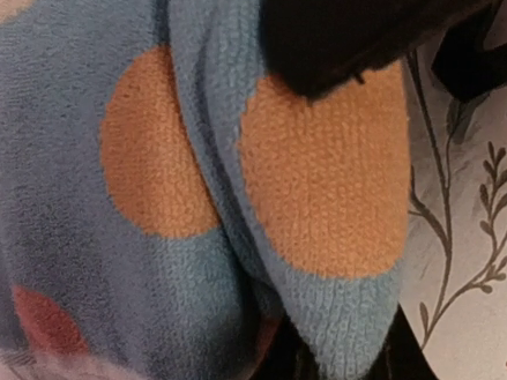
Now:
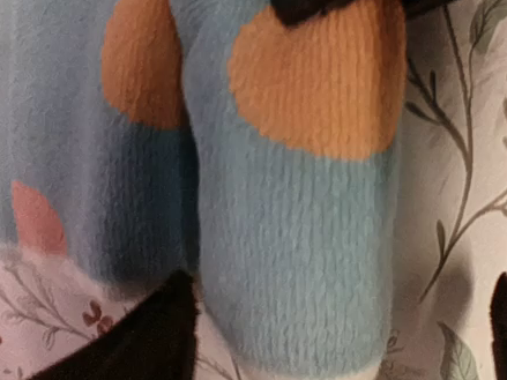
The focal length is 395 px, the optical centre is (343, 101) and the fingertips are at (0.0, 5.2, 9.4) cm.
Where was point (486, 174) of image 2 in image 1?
[465, 257]
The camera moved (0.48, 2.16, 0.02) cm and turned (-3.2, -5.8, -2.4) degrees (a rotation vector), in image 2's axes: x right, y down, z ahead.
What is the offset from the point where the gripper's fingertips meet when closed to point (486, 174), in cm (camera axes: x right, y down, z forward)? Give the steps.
In image 1: (465, 257)
Lens distortion: too large to triangulate
Estimated depth ≈ 10.7 cm
Right of the camera ≈ 4.1 cm
Down from the camera ≈ 2.1 cm
From the fingertips = (right, down, depth) - fingertips = (4.1, 2.1, 10.7) - (0.0, 5.2, 9.4) = (4.1, -3.1, 1.3) cm
Would closing now pinch that exact spot? no
